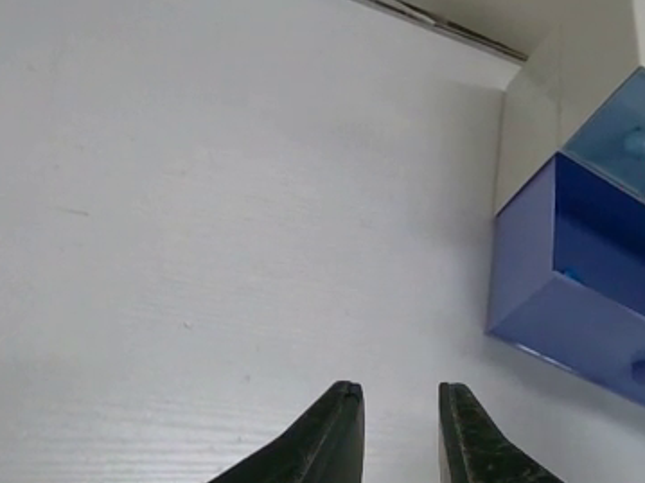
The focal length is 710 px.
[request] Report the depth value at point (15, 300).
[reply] 13.6 in
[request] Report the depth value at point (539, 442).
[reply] 16.6 in
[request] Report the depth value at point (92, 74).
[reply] 17.6 in
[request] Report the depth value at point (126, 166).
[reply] 16.5 in
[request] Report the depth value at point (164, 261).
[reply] 15.4 in
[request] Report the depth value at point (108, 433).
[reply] 12.8 in
